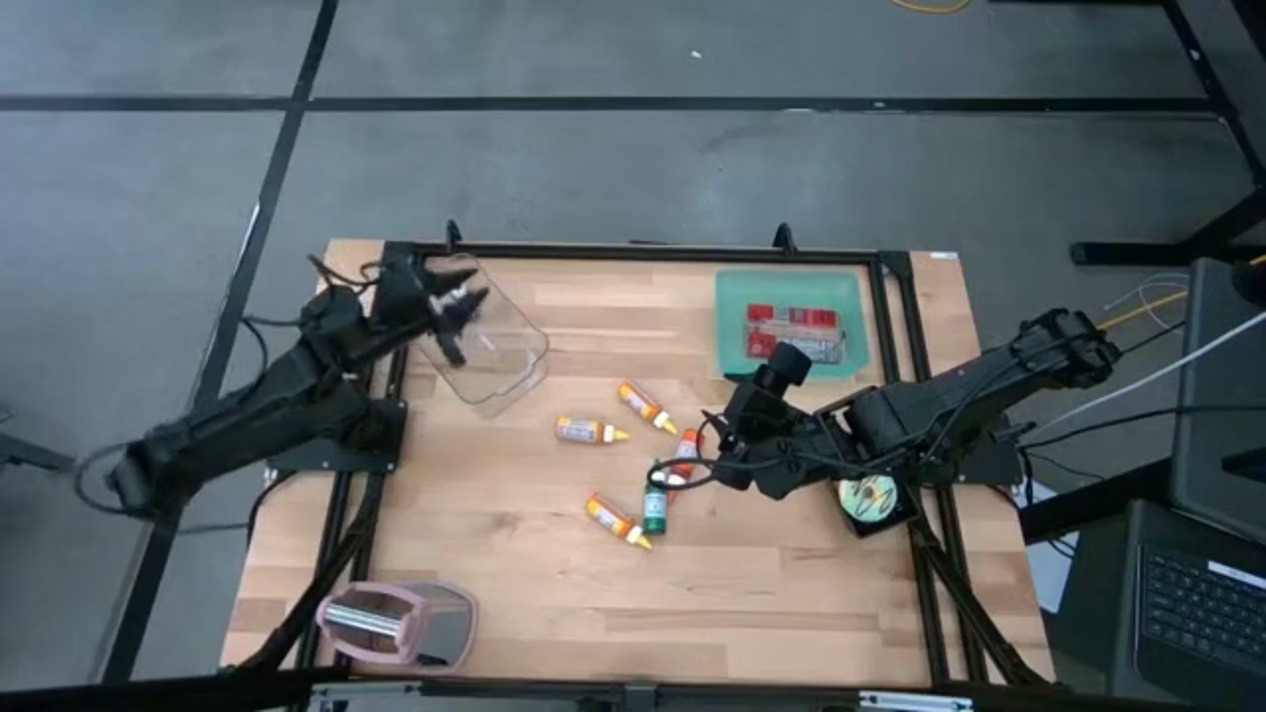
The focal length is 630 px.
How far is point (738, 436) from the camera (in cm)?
70.5
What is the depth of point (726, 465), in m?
0.752
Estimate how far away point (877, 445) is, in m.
0.635
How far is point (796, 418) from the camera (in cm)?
71.8
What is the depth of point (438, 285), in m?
0.876
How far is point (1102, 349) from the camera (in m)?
0.672
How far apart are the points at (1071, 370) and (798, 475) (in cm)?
31.1
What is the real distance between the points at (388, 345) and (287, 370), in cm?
12.5
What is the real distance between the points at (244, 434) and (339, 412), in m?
0.121
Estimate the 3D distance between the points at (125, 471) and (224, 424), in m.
0.142
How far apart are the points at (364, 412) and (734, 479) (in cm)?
54.3
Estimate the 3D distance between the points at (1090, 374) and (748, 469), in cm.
37.5
